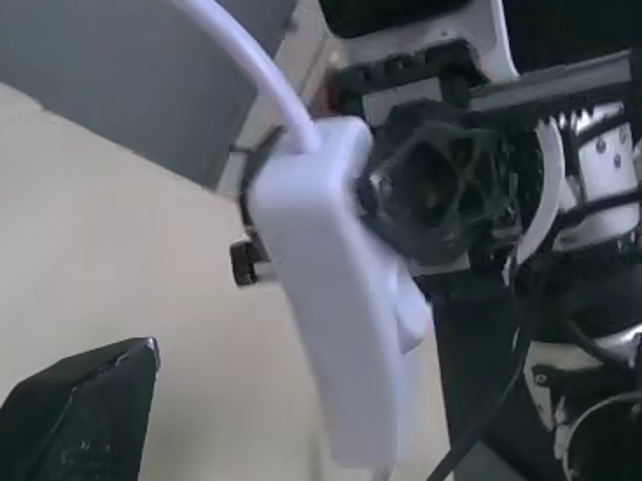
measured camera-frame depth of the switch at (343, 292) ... 99 millimetres.
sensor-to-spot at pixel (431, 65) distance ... 160 millimetres.
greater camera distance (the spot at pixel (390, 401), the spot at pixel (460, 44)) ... The spot at pixel (460, 44).
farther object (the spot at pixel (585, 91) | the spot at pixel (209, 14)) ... The spot at pixel (585, 91).
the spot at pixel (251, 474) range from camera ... 331 millimetres.
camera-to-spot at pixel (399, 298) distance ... 104 millimetres.
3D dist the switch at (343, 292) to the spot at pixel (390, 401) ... 22 millimetres.
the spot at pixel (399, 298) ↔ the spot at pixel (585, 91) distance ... 72 millimetres.
